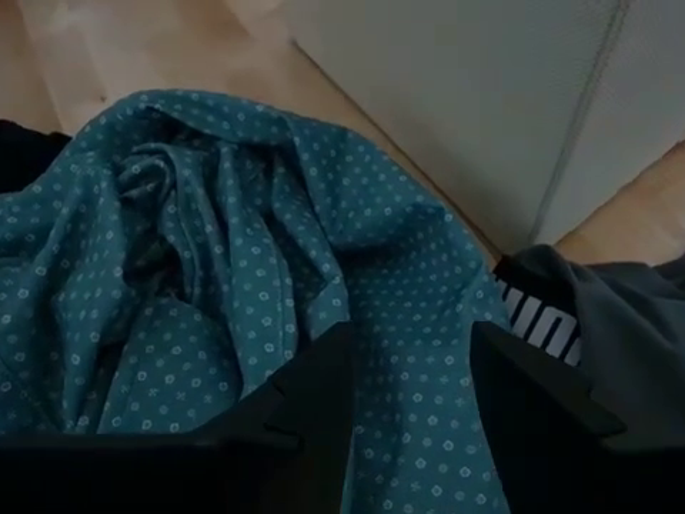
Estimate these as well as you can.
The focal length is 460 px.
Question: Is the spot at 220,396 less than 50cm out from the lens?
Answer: yes

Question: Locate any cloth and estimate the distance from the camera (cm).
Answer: 194,286, 21.5cm

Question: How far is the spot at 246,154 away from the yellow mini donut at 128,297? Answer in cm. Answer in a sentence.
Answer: I don't see any yellow mini donut in this image.

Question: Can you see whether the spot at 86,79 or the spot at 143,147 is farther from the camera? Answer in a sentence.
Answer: Between the spot at 86,79 and the spot at 143,147, the one lying at greater depth is the spot at 86,79.

